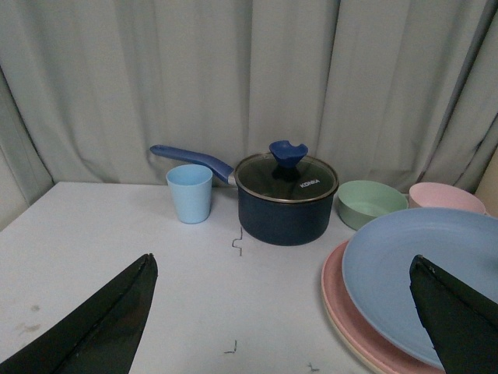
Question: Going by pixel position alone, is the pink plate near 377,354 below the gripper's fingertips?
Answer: yes

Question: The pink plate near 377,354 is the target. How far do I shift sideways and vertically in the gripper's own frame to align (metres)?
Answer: 0.130 m right, 0.248 m down

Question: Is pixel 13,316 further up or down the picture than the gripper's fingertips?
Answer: down

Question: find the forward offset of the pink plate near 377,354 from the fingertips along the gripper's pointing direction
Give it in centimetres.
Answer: 12.2 cm

